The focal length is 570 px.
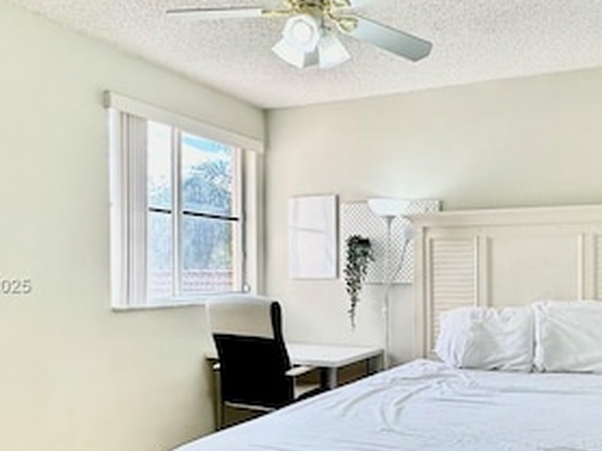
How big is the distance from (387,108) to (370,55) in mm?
771

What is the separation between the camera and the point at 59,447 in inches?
127

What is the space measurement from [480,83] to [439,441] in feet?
8.89

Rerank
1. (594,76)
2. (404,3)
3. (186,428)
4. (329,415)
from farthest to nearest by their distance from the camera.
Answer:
(186,428) > (594,76) > (404,3) > (329,415)

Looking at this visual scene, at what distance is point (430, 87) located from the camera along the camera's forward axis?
12.9 ft

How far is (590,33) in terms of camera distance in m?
2.86

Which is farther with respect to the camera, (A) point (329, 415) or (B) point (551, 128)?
(B) point (551, 128)

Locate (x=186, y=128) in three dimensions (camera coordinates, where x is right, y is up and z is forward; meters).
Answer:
(-0.67, 0.60, 4.08)

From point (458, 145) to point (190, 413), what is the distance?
256 centimetres

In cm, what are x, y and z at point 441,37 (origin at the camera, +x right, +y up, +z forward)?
(78, 101, 310)

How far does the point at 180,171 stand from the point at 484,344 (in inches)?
89.9

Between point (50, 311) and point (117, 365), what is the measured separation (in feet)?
1.67

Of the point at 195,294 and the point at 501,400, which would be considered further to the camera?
the point at 195,294

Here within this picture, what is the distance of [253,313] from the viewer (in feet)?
11.0

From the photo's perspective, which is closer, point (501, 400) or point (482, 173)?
point (501, 400)

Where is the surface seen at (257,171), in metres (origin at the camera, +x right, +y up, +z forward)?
(-0.27, 0.39, 4.68)

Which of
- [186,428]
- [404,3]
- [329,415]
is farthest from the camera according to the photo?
[186,428]

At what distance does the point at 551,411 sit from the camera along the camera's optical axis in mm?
2023

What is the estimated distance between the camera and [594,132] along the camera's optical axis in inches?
130

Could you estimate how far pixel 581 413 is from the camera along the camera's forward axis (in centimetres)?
196

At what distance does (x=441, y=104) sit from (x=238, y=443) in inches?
110

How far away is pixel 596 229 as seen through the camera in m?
3.09

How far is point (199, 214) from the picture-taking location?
4.27 m
